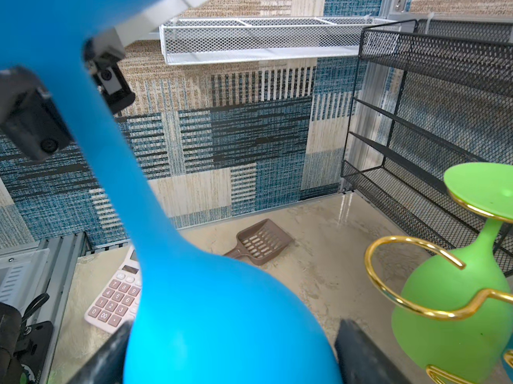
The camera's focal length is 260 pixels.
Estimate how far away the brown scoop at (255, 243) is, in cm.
57.6
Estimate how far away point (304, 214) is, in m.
0.66
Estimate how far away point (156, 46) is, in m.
0.48
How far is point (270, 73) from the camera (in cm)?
57.1
